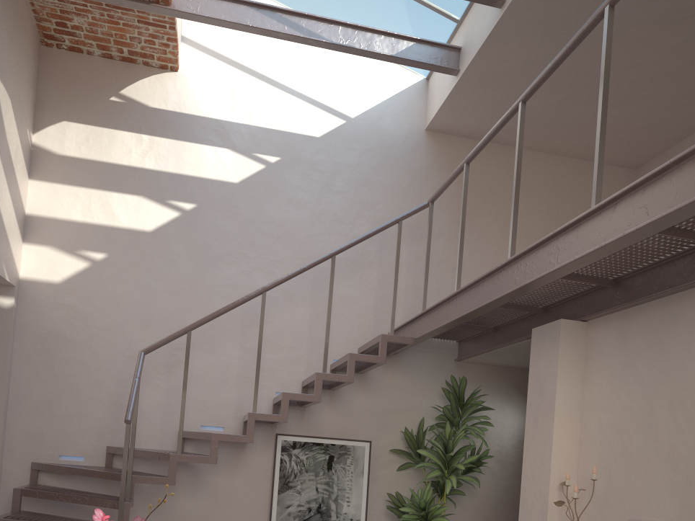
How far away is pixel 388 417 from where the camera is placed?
612 cm

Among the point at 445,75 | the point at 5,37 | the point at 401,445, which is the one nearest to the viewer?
the point at 5,37

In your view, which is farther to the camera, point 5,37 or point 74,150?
point 74,150

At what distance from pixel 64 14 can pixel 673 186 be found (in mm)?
5300

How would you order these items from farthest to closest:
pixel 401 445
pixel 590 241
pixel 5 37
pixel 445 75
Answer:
pixel 445 75 → pixel 401 445 → pixel 5 37 → pixel 590 241

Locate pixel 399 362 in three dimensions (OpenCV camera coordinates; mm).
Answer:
(497, 967, 6282)

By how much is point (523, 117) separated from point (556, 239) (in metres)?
1.03

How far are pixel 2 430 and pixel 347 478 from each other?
298 centimetres

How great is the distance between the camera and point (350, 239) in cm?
650

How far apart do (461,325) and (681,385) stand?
8.09ft

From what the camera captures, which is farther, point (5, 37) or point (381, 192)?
point (381, 192)

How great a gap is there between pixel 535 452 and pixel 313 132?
3.83m

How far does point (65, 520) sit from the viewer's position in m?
4.60

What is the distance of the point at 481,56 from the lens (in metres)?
5.72

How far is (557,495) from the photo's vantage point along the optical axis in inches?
153

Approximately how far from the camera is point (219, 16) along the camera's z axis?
18.9 ft

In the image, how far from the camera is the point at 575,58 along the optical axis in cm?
562

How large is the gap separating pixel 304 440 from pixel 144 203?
8.38 feet

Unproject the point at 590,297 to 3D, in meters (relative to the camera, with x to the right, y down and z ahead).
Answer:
(1.55, 0.23, 4.21)

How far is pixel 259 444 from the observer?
5829mm

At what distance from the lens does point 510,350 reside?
5497mm

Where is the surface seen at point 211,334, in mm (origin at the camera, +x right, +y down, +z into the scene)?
(-1239, 660, 6014)

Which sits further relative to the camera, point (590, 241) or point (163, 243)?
point (163, 243)
